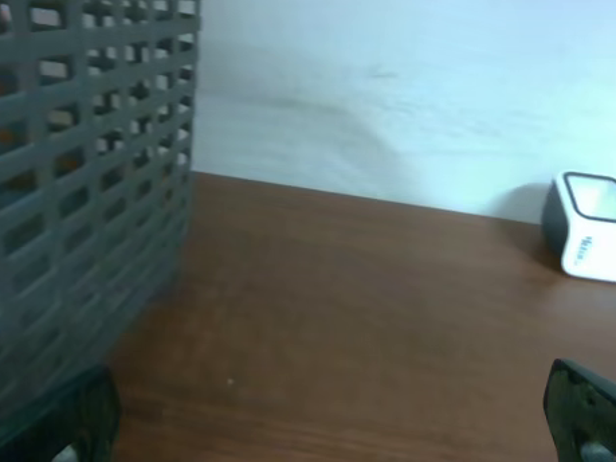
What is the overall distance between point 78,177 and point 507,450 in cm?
31.4

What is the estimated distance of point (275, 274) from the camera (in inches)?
17.62

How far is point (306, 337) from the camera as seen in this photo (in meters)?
0.37

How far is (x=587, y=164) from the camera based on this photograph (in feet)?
1.81

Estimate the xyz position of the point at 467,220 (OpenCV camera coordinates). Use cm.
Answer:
(22.3, -1.4, 59.3)

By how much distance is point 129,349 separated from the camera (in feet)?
1.13

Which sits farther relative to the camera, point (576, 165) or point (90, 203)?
point (576, 165)

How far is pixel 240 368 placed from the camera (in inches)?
13.18

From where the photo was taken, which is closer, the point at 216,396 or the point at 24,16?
the point at 24,16

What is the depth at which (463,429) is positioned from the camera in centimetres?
29.6

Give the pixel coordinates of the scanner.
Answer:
(596,227)

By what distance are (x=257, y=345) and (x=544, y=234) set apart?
0.40 metres

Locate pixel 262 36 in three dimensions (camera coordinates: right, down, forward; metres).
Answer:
(-0.058, -0.252, 0.571)

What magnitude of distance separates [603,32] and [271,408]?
544 millimetres

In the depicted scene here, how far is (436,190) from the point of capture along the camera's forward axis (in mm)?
611

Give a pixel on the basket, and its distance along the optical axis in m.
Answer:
[40,191], 0.213 m

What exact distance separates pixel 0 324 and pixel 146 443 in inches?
4.75

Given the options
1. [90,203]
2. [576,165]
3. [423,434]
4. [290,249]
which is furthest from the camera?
[576,165]

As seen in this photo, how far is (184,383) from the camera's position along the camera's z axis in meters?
0.32
